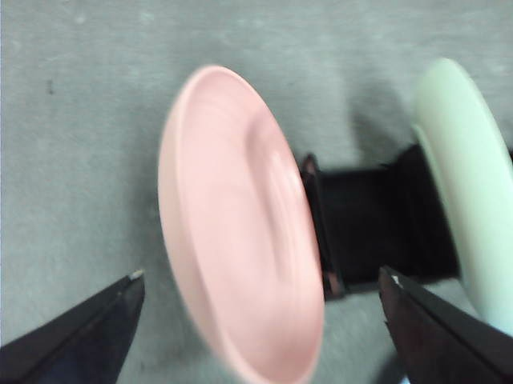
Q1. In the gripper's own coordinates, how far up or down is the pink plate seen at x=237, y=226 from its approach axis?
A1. Down: 0.043 metres.

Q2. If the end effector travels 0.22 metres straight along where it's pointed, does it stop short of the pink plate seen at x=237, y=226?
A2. No.

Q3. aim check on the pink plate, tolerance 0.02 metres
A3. No.

